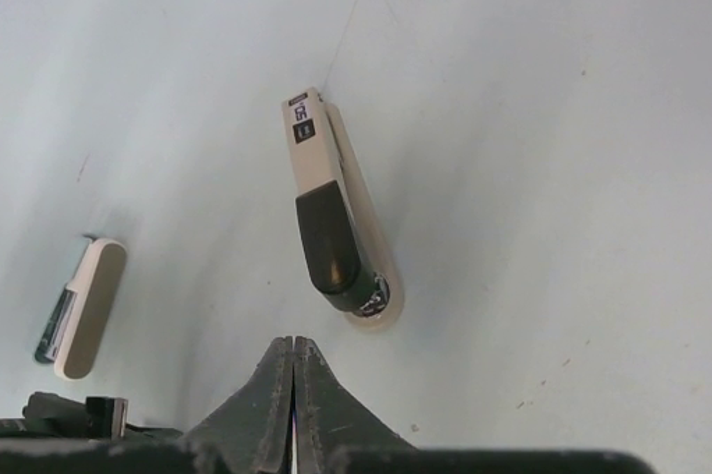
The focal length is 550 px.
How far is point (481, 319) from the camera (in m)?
0.295
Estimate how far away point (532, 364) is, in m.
0.280
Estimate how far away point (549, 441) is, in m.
0.269
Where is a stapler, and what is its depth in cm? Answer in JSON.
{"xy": [350, 260], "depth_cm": 26.6}
